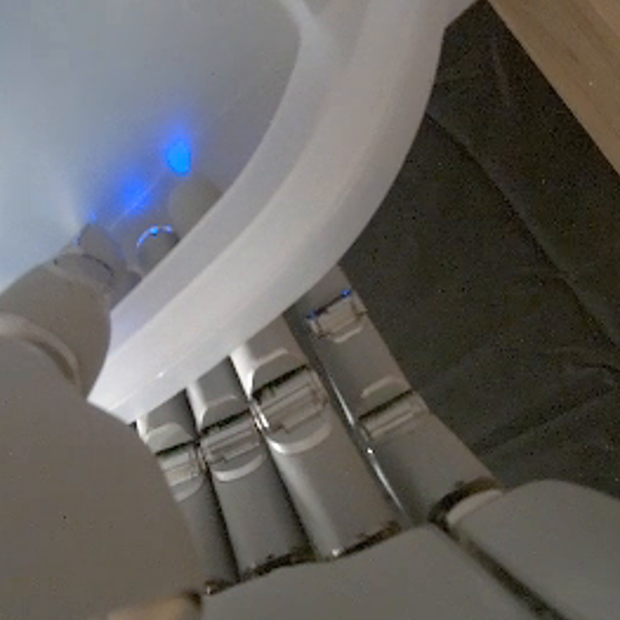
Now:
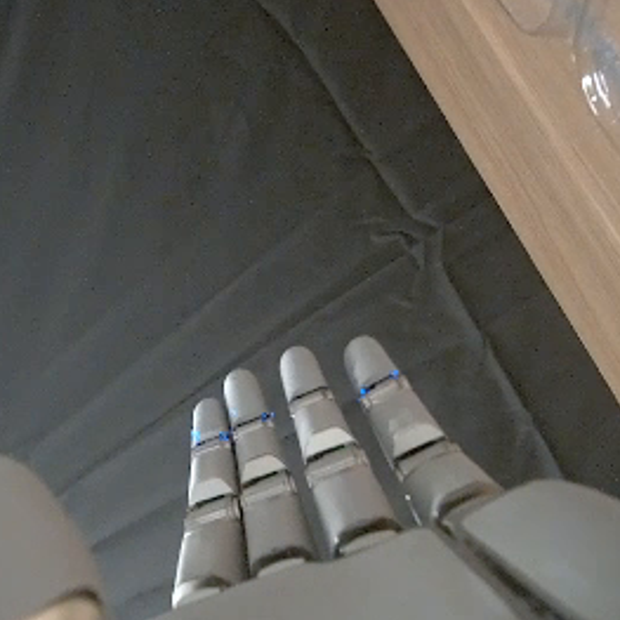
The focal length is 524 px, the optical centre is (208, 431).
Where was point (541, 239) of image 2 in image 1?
out of view
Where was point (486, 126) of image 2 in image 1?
out of view
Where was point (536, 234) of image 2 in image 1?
out of view
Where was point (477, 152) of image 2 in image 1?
out of view
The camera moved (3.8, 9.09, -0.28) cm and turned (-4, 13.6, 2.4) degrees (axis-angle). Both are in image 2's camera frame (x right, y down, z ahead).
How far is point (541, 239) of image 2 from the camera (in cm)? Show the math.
Match in image 1: out of view, so can't triangulate
Estimated depth ~ 47.6 cm
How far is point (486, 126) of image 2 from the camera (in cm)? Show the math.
Match in image 1: out of view, so can't triangulate
Estimated depth ~ 47.5 cm
